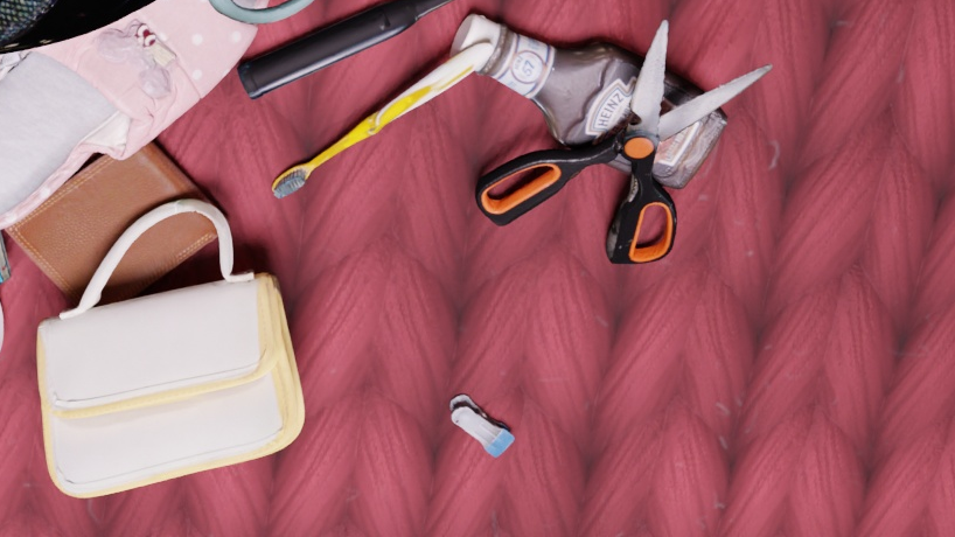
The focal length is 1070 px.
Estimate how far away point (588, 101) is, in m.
0.726
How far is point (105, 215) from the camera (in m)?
0.734
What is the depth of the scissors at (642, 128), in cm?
73.7
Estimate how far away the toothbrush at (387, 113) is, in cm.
73.2
